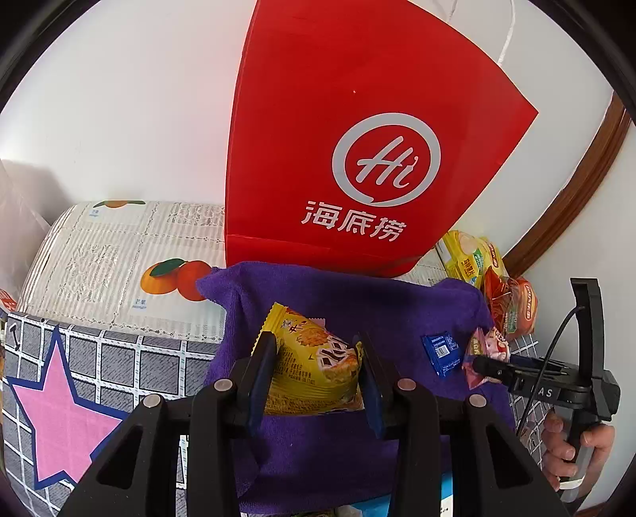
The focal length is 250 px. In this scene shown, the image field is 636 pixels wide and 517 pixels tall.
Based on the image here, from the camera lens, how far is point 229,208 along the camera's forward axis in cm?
18.7

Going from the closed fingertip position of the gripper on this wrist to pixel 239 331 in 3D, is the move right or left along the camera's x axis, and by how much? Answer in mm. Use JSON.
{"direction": "left", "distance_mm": 59}

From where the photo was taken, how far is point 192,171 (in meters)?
0.26

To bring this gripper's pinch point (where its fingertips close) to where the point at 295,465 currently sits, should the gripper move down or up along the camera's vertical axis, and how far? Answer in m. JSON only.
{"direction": "down", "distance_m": 0.119}

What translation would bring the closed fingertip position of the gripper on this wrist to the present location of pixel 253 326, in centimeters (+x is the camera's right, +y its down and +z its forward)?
(-5.2, 0.9, 7.4)

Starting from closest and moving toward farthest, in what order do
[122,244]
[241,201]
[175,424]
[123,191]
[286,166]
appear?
1. [175,424]
2. [286,166]
3. [241,201]
4. [122,244]
5. [123,191]

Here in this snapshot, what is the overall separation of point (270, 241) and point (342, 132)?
0.12 metres

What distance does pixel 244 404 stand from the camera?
0.07m

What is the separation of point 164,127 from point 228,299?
0.691ft

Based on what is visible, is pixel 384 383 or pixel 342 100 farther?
pixel 342 100

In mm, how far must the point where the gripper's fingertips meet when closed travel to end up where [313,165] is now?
116

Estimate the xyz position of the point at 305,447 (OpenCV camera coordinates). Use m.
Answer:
(-0.007, 0.141, 0.166)

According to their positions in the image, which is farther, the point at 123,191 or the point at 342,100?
the point at 123,191

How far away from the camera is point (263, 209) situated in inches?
7.53

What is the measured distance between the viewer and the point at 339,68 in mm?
99

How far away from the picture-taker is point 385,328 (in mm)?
254

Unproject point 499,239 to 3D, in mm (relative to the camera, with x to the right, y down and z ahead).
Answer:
(455, -90, 465)

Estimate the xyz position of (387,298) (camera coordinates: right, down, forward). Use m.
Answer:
(0.081, 0.024, 0.259)

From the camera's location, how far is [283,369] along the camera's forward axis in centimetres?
10.3

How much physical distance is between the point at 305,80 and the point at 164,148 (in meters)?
0.21

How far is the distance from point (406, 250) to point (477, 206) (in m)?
0.26

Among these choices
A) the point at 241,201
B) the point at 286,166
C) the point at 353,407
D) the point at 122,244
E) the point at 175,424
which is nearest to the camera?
the point at 175,424

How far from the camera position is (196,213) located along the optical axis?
28.0cm

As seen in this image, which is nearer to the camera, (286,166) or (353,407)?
(353,407)

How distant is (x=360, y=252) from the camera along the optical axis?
244mm

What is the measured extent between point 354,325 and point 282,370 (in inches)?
6.06

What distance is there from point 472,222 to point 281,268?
399 millimetres
